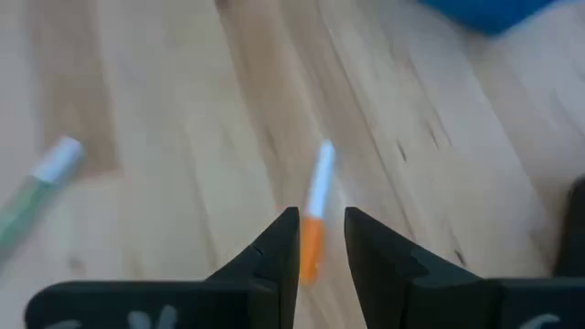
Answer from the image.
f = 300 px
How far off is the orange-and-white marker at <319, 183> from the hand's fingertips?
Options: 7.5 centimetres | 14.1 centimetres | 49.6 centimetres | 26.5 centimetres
7.5 centimetres

